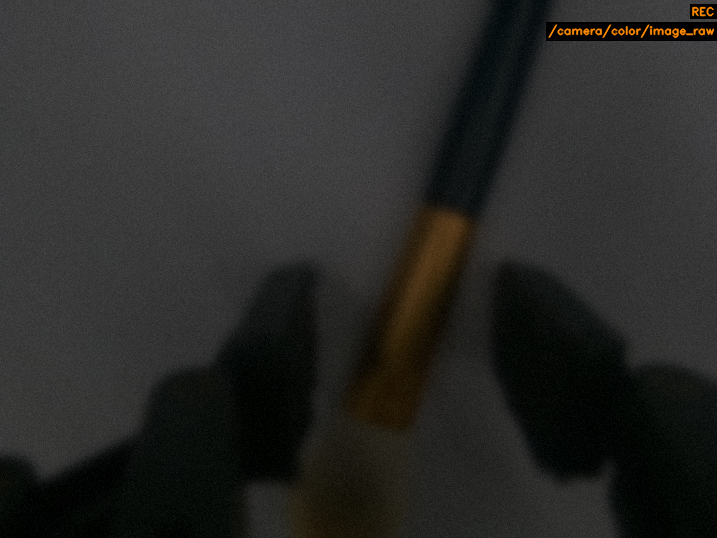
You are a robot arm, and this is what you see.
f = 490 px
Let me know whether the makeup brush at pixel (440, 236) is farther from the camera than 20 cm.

No

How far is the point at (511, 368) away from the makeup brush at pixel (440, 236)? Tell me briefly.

Roughly 3 cm in a straight line.

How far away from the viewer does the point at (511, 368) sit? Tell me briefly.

I'd estimate 8 cm.

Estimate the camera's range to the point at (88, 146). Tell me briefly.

About 10 cm.

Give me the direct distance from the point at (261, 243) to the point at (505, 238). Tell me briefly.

About 5 cm.

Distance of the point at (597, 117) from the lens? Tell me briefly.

That's 10 cm.

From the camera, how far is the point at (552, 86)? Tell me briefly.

About 10 cm.

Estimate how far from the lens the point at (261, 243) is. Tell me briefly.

I'd estimate 11 cm.

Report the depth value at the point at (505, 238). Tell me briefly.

Somewhere near 11 cm.

